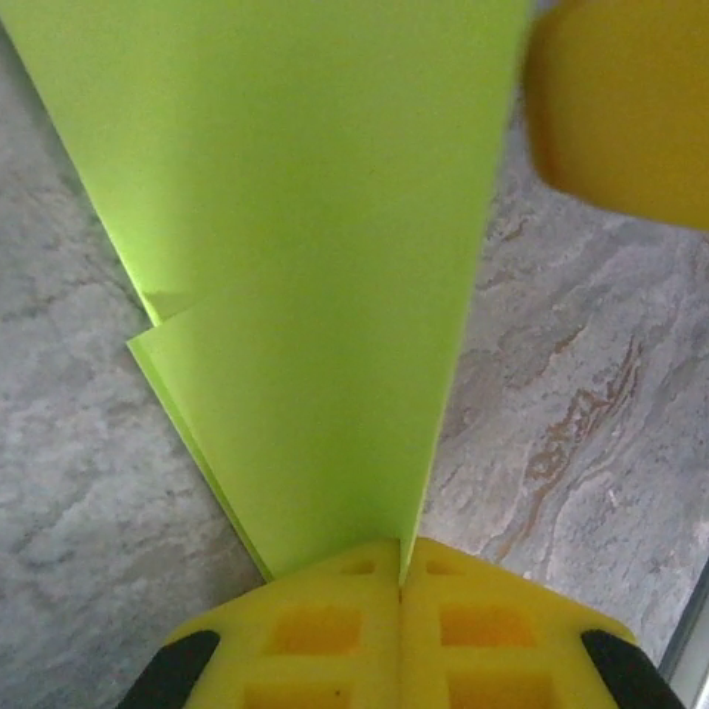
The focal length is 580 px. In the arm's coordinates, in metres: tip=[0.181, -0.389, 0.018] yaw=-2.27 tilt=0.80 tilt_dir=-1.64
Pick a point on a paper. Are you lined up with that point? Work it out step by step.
Paper: pixel (284, 161)
Spot straight below the gripper: (381, 566)
Gap right in the image ≈ -0.019 m
Gap up in the image ≈ 0.062 m
Image right, in the arm's axes = (cos(yaw), sin(yaw)) = (cos(-2.27), sin(-2.27)) = (-0.644, -0.765)
Image up, in the arm's axes = (-sin(yaw), cos(yaw)) = (0.765, -0.644)
Move = gap right * image right + gap up * image up = -0.019 * (-0.644, -0.765) + 0.062 * (0.765, -0.644) = (0.060, -0.025) m
New position = tip + move = (0.181, -0.389) + (0.060, -0.025) = (0.241, -0.414) m
Distance to move = sqrt(0.060^2 + (-0.025)^2) = 0.065 m
Lined up (within 0.02 m)? 0.065 >= 0.02, so no
